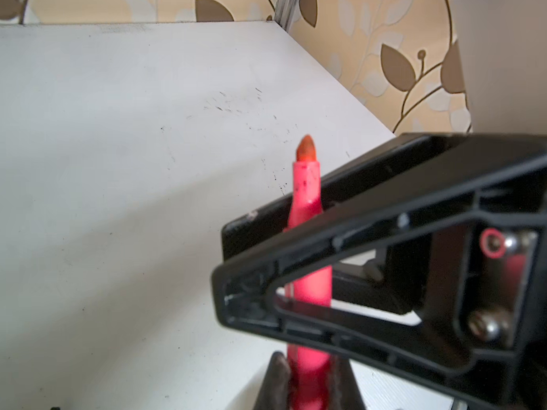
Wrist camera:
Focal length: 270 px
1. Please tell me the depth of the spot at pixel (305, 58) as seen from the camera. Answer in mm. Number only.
622
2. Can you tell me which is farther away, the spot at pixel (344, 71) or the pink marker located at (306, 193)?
spot at pixel (344, 71)
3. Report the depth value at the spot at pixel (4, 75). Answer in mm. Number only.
365
